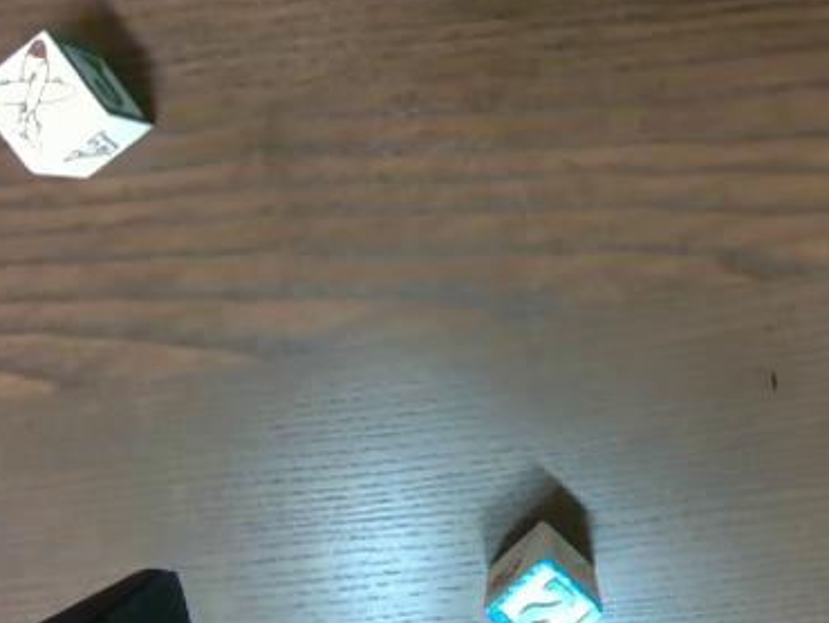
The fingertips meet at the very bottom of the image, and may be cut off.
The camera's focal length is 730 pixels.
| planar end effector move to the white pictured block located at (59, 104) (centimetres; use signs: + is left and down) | (13.5, -4.5) |
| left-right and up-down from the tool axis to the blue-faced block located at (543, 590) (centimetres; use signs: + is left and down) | (-1.0, 10.3) |
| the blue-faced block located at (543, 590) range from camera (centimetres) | 24.0 |
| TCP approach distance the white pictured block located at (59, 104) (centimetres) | 15.4 |
